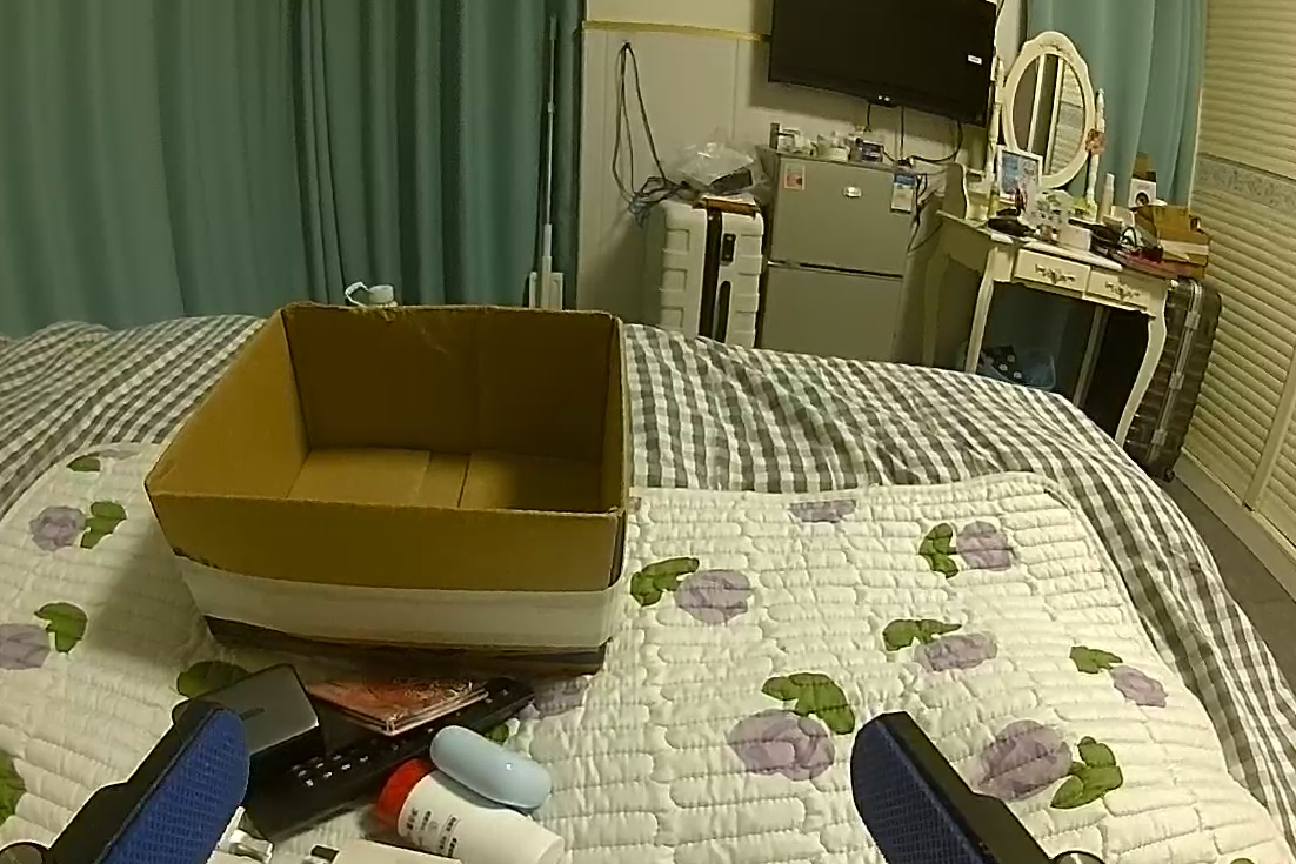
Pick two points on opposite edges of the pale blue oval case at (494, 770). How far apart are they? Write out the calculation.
Actual span ≈ 5.5 cm
Edges: (432, 739), (548, 797)
Span in pixels = √((548 - 432)² + (797 - 739)²) = 130 px
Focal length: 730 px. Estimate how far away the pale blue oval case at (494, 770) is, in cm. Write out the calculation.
Depth = focal length · actual span / span in pixels = 730 · 5.5 / 130 = 30.9 cm
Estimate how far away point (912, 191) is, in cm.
165.4
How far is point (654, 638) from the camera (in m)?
0.381
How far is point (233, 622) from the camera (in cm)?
34.4
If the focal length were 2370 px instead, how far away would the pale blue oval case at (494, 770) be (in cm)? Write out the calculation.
Depth = focal length · actual span / span in pixels = 2370 · 5.5 / 130 = 100.3 cm
